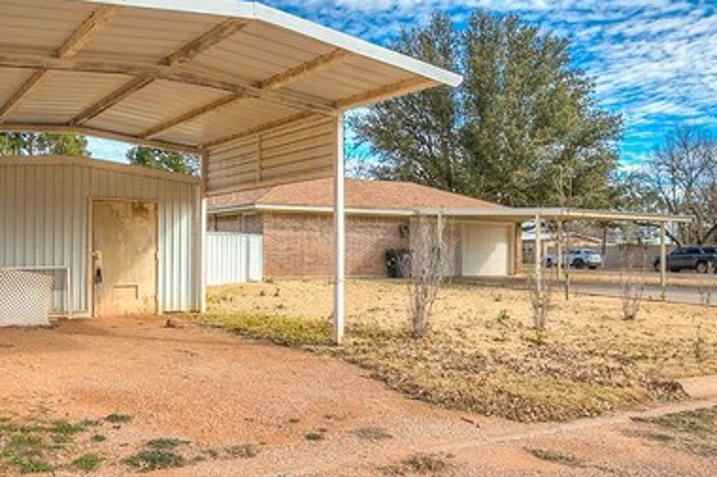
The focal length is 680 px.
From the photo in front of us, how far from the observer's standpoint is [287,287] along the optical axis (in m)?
19.8

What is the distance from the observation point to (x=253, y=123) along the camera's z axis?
10.5 meters

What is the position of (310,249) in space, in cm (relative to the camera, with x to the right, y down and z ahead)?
(-183, 43, 2531)

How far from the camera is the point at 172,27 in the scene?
6430 millimetres

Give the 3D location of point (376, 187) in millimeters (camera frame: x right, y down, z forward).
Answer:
(717, -2227, 30298)

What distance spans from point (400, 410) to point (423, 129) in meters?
37.5

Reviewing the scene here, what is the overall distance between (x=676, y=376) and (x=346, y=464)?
4673 millimetres

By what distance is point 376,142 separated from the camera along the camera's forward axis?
42.7m

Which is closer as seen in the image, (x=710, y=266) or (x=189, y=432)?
(x=189, y=432)

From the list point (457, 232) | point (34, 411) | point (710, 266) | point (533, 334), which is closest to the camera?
point (34, 411)

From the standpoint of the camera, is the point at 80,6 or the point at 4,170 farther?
the point at 4,170

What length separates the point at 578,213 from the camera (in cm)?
1691

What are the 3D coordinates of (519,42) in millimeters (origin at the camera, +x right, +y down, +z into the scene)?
(9266, -11435, 41406)

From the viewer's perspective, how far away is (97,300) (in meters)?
11.1

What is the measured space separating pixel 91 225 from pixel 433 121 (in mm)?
33058

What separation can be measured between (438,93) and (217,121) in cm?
3162

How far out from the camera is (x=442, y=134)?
42.0m

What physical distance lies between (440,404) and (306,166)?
492cm

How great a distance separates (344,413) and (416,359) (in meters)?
2.64

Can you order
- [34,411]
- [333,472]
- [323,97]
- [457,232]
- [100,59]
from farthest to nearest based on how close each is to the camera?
[457,232]
[323,97]
[100,59]
[34,411]
[333,472]

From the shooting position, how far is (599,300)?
17.9 metres

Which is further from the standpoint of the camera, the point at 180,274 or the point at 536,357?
the point at 180,274

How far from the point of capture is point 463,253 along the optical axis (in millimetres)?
29852
